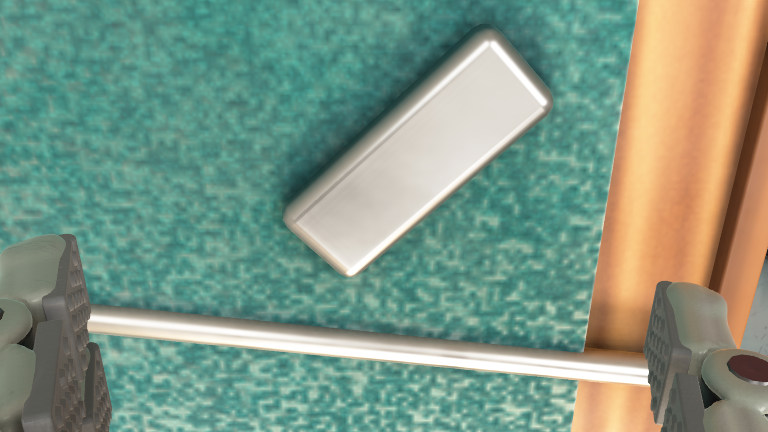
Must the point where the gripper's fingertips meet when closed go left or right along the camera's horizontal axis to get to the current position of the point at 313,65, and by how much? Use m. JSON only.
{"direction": "left", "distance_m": 0.029}

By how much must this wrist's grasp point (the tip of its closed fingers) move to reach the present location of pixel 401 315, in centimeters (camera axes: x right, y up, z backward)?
(1.1, -2.9, -20.2)

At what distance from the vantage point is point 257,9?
280 millimetres

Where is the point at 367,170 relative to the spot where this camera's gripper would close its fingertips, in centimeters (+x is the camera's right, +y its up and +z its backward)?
(-0.6, 4.3, -15.3)

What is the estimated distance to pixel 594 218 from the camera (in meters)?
0.33

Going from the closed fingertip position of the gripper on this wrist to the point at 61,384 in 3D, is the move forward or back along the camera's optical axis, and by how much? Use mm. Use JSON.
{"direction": "back", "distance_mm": 49}

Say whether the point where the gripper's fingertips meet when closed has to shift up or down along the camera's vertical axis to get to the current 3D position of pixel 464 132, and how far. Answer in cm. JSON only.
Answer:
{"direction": "up", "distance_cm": 5.9}

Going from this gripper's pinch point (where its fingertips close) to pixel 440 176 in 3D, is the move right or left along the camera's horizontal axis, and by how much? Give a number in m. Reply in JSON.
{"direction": "right", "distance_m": 0.027}

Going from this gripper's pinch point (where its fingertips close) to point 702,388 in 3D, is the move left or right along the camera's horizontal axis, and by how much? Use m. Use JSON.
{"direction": "right", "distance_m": 0.057}

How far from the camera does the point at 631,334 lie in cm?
37.0

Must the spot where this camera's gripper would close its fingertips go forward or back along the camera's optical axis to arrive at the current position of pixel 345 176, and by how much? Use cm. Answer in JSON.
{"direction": "forward", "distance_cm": 15.4}

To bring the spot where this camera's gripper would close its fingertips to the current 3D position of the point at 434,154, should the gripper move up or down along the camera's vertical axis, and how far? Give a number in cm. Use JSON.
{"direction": "up", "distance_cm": 5.0}

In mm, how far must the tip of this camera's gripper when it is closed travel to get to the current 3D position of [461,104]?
162

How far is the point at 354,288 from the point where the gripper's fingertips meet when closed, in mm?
195

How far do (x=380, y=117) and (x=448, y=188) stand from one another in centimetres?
4.4

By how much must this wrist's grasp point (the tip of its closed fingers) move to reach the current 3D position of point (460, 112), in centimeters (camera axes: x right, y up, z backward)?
(3.4, 6.7, -14.3)

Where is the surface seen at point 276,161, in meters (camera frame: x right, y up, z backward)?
(-0.049, 0.025, -0.308)

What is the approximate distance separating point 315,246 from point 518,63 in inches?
4.81

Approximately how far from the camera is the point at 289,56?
288 mm

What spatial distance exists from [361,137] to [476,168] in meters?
0.05
